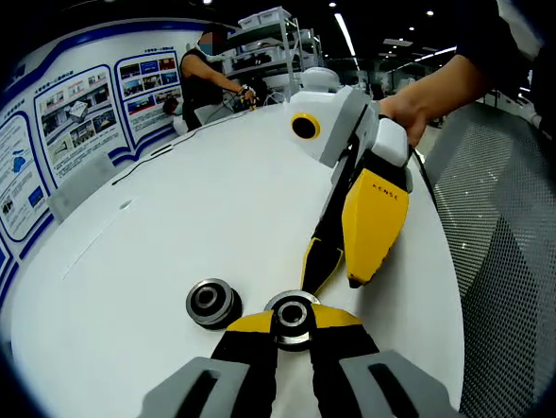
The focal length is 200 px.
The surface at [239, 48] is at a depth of 260.7 centimetres.
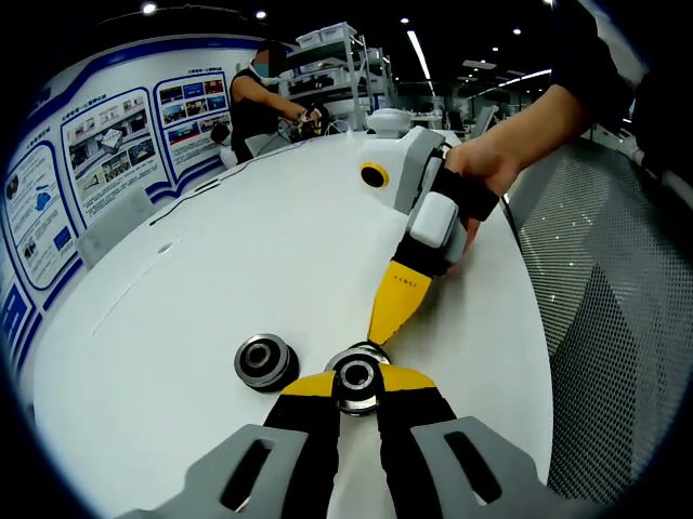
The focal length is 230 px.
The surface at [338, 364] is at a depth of 12.5 centimetres.
